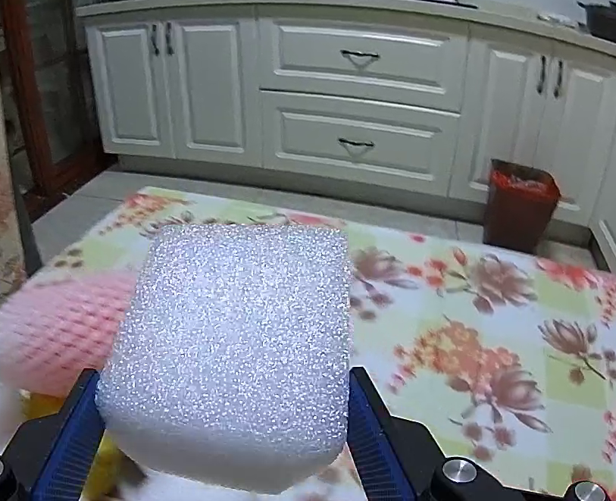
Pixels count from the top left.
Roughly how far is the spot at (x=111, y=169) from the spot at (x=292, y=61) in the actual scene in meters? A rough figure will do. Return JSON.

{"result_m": 1.1}

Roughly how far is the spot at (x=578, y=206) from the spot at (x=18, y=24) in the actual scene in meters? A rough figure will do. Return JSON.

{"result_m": 2.3}

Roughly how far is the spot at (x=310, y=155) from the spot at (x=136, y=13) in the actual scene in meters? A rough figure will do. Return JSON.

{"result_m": 0.9}

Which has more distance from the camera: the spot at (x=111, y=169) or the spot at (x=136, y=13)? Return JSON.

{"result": "spot at (x=111, y=169)"}

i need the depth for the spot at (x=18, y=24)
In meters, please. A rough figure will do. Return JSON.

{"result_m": 1.4}

